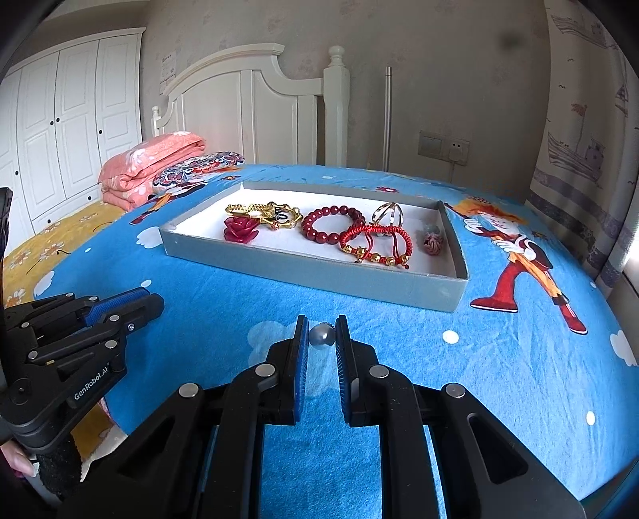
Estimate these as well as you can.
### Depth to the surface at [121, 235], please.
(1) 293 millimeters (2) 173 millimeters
(1) 293 millimeters

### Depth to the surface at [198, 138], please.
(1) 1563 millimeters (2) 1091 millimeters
(2) 1091 millimeters

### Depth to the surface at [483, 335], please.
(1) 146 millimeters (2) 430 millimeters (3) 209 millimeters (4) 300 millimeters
(1) 146 millimeters

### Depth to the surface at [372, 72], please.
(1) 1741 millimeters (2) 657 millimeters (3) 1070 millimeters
(2) 657 millimeters

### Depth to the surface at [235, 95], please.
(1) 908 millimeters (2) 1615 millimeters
(1) 908 millimeters

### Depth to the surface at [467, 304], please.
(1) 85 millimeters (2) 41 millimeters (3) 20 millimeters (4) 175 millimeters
(4) 175 millimeters

